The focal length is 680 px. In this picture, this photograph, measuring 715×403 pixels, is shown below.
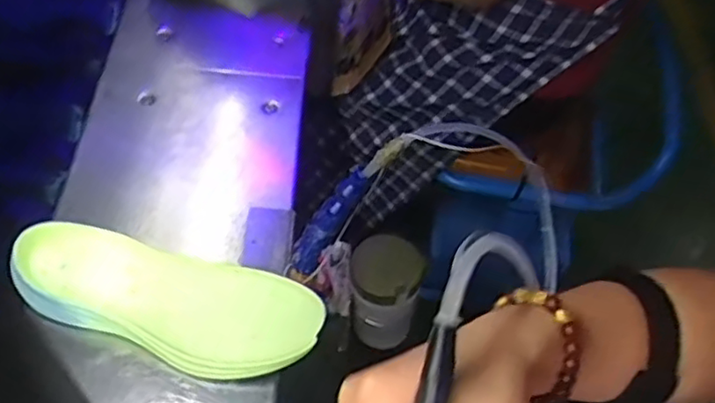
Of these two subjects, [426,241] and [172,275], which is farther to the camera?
[426,241]

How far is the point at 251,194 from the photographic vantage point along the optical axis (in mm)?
714

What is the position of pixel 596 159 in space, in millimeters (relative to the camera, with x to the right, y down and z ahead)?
(406, -71, 1176)

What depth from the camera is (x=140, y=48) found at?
0.830 meters

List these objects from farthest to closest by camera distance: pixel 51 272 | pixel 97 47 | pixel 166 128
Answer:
pixel 97 47 > pixel 166 128 > pixel 51 272

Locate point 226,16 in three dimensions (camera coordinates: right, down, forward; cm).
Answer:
(-16.7, -23.5, 86.3)

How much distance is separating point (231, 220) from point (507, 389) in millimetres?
466

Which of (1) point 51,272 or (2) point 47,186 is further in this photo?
(2) point 47,186

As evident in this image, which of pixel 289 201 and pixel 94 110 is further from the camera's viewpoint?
pixel 94 110

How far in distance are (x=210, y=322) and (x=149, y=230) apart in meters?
0.137

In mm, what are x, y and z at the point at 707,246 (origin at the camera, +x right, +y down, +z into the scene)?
(885, 115, 1756)

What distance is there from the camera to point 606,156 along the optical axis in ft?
3.829

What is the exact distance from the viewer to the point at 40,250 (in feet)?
1.971

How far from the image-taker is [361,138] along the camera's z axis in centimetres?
107.8

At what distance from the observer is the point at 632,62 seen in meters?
0.985

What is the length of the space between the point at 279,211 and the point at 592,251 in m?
1.199

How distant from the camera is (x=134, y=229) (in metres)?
0.681

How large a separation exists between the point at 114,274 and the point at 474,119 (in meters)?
0.553

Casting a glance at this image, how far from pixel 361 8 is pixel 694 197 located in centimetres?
92.4

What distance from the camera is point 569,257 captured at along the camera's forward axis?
4.519ft

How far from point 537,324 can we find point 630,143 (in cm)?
94.7

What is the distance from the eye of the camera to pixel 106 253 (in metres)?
0.613

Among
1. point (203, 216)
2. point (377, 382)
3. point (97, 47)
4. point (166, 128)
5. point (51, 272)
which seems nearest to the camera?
point (377, 382)
